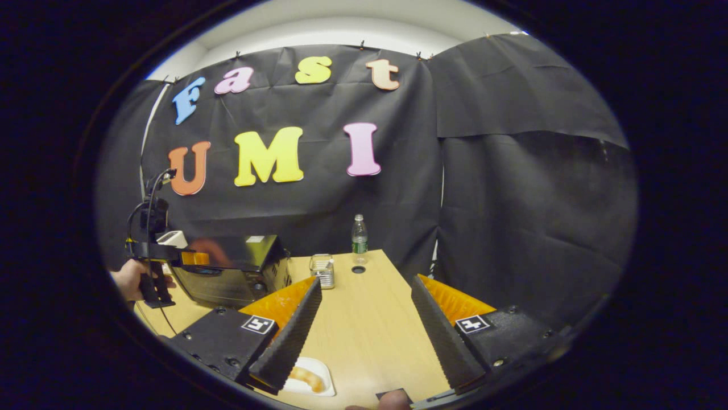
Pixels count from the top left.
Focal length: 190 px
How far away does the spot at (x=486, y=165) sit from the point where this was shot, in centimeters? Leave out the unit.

68.0

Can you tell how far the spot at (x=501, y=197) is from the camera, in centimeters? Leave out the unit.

61.8

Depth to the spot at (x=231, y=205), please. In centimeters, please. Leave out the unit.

72.4

